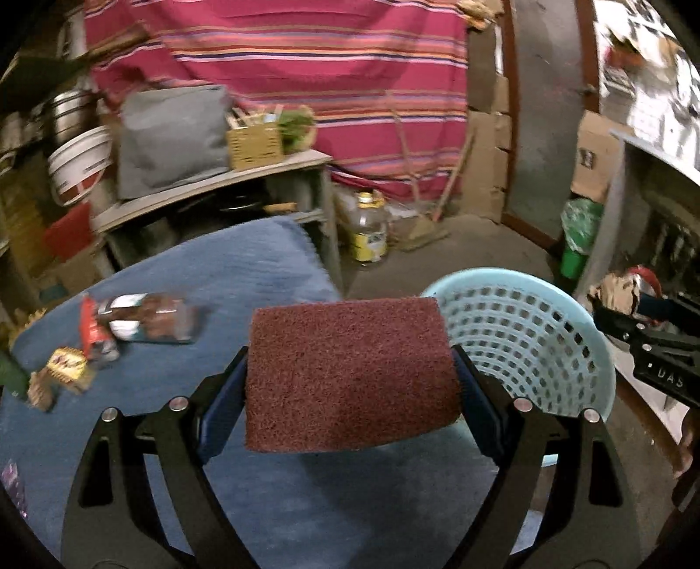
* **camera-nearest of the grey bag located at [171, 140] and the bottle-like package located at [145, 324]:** The bottle-like package.
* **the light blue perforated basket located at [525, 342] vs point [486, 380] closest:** Point [486, 380].
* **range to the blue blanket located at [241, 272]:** 350 mm.
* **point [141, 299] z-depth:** 243 mm.
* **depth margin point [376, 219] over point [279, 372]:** 1054 mm.
